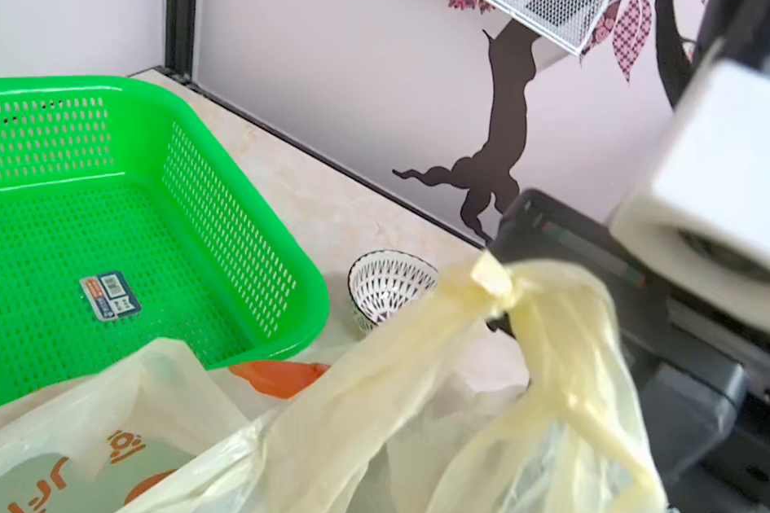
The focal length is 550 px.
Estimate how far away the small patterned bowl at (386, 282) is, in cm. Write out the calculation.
Actual span ≈ 8.6 cm
Edges: (351, 304), (416, 256)
Span in the image = sqrt((416 - 351)^2 + (304 - 256)^2) = 81 px
Distance from the camera = focal length * actual span / span in the image = 550 * 8.6 / 81 = 58.4 cm
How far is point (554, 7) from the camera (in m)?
0.64
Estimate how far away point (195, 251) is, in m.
0.57
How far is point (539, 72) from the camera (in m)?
0.69
